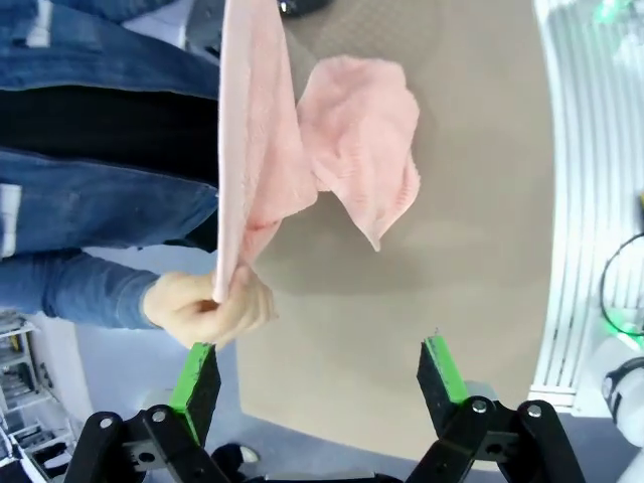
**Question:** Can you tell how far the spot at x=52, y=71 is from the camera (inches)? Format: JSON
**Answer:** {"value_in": 14.6}

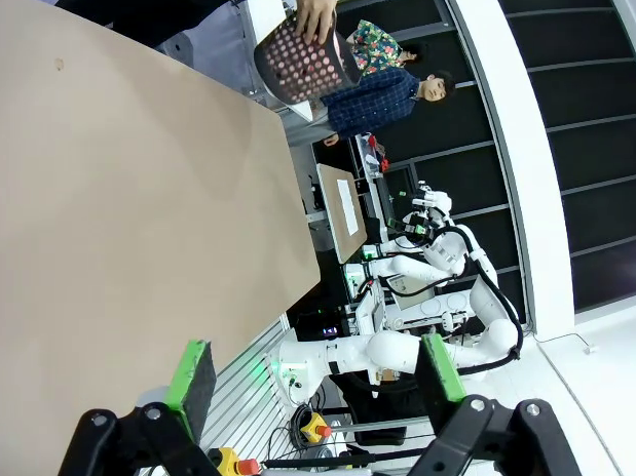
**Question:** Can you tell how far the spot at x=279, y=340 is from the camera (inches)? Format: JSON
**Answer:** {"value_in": 46.5}

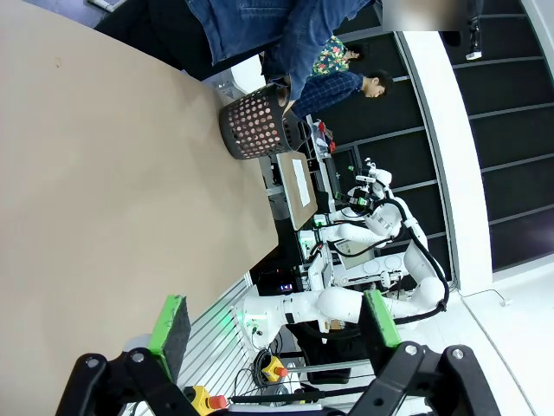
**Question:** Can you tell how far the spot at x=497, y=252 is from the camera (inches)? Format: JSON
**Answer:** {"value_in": 158.2}

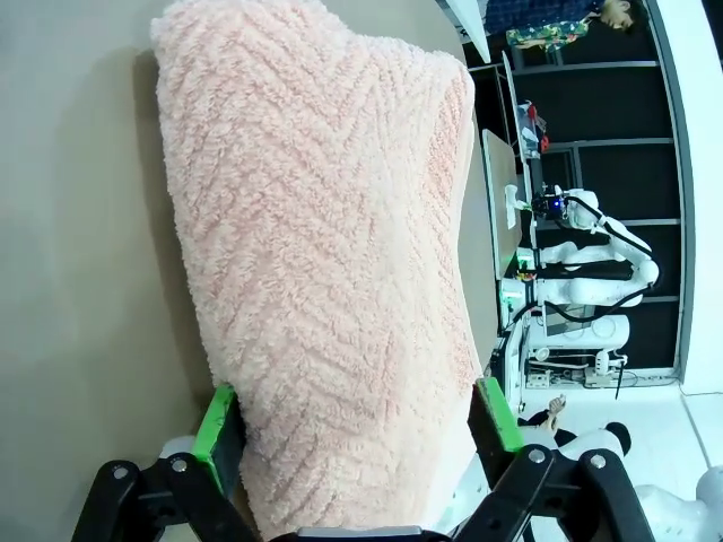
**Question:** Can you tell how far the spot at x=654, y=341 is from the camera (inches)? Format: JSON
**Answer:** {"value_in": 151.5}

